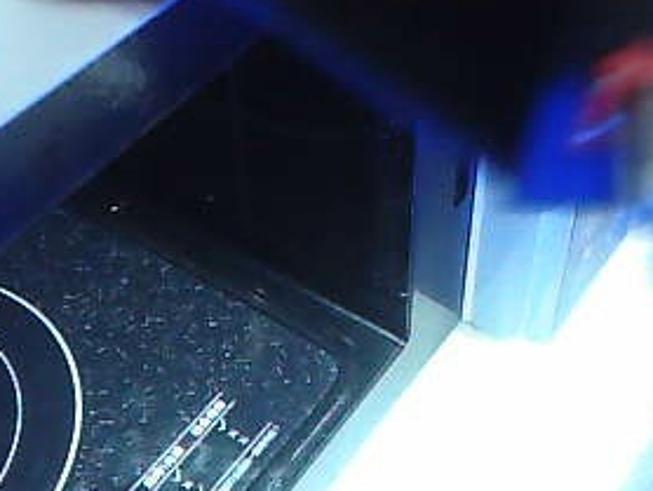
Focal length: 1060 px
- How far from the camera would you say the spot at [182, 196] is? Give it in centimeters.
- Measured from the camera, the spot at [182, 196] is 43.4 centimetres away.
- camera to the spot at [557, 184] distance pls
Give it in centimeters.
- The range from the camera to the spot at [557, 184] is 13.7 centimetres.
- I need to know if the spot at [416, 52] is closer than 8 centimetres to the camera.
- Nope
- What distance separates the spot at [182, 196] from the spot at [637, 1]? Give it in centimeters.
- The distance separating the spot at [182, 196] and the spot at [637, 1] is roughly 33.6 centimetres.
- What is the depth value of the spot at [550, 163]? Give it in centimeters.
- Seen from the camera, the spot at [550, 163] lies at a depth of 13.4 centimetres.
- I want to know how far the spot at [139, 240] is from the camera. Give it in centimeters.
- In camera coordinates, the spot at [139, 240] has a depth of 45.2 centimetres.
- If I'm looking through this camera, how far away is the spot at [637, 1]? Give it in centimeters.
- The spot at [637, 1] lies at roughly 11.1 centimetres from the camera.
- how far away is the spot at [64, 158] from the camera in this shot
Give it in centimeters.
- The photo places the spot at [64, 158] at a depth of 18.8 centimetres.
